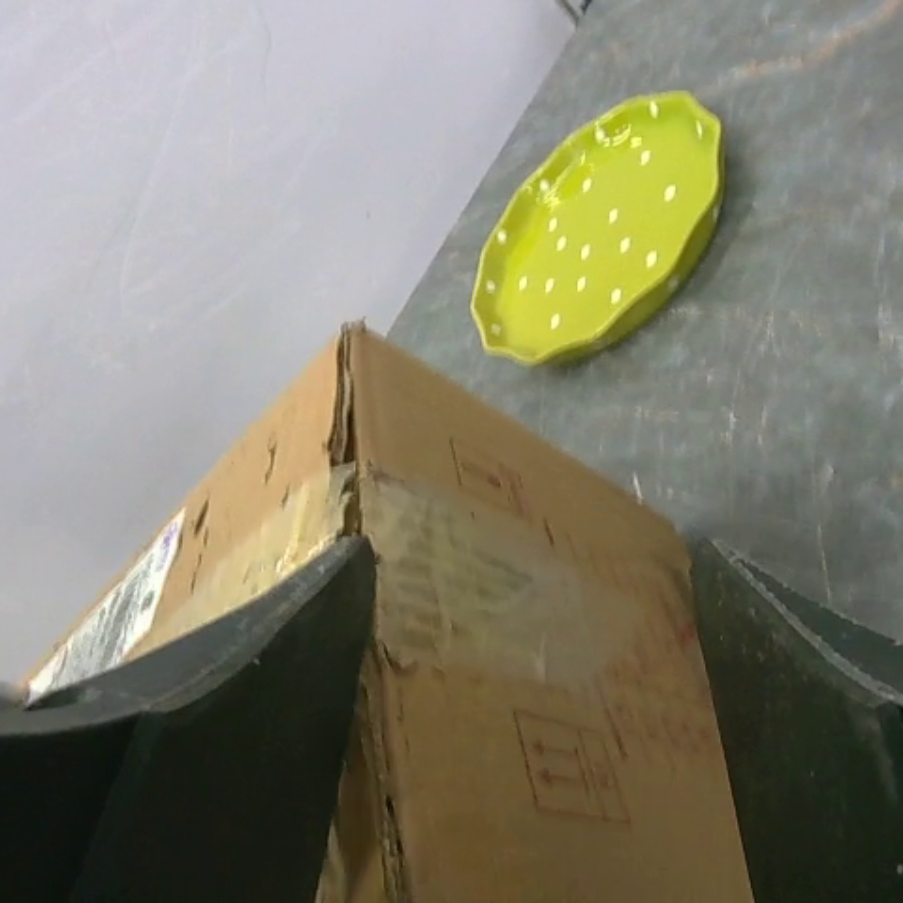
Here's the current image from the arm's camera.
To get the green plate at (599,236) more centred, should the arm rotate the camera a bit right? Yes
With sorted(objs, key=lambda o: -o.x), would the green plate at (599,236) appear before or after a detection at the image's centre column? Before
